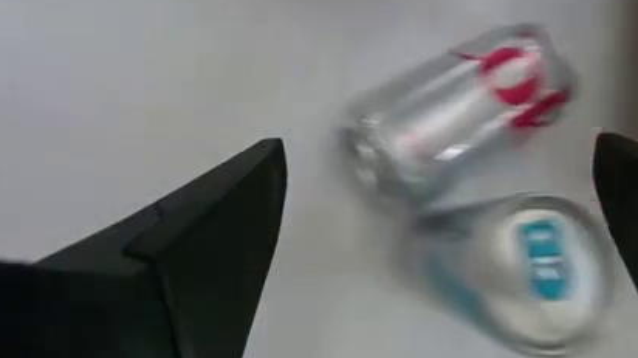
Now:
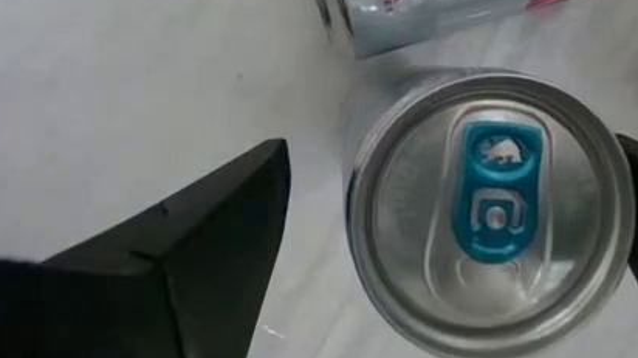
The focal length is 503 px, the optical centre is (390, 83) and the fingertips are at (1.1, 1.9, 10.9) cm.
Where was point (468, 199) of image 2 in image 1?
[533, 267]
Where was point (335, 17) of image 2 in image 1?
[392, 188]
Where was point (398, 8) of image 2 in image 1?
[431, 171]
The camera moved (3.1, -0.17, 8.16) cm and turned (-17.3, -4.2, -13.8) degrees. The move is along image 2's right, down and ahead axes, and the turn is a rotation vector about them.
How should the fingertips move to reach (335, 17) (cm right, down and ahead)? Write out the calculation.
Same point in image 1: (392, 188)
Lens distortion: small
Corrected for the turn = (392, 188) rotated by (17.3, 4.2, 13.8) degrees = (422, 38)
Parallax in x = 422 - 335 = 87 px
Pixels from centre = 422 - 390 = 32 px
Depth = (focal length * move right - pixels from centre * move ahead) / parallax = (503 * 3.1 - 32 * 8.16) / 87 = (1559.3 - 261.12) / 87 = 1298.18 / 87 = 14.9 cm
Right of the camera = (x - centre x) * depth / focal length = (335 - 390) * 14.9 / 503 = -1.6 cm
Down from the camera = (y - centre y) * depth / focal length = (17 - 83) * 14.9 / 503 = -2.0 cm
Offset = (right, down, depth) - fingertips = (-1.6, -2.0, 14.9) - (1.1, 1.9, 10.9) = (-2.7, -3.9, 4.0) cm
Between the fingers? no
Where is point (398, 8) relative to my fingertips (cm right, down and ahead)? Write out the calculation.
Same point in image 1: (431, 171)
Lens distortion: small
Corrected for the turn = (431, 171) rotated by (17.3, 4.2, 13.8) degrees = (464, 31)
Parallax in x = 464 - 398 = 66 px
Pixels from centre = 464 - 390 = 74 px
Depth = (focal length * move right - pixels from centre * move ahead) / parallax = (503 * 3.1 - 74 * 8.16) / 66 = (1559.3 - 603.84) / 66 = 955.46 / 66 = 14.5 cm
Right of the camera = (x - centre x) * depth / focal length = (398 - 390) * 14.5 / 503 = 0.2 cm
Down from the camera = (y - centre y) * depth / focal length = (8 - 83) * 14.5 / 503 = -2.2 cm
Offset = (right, down, depth) - fingertips = (0.2, -2.2, 14.5) - (1.1, 1.9, 10.9) = (-0.9, -4.1, 3.6) cm
Between the fingers? no
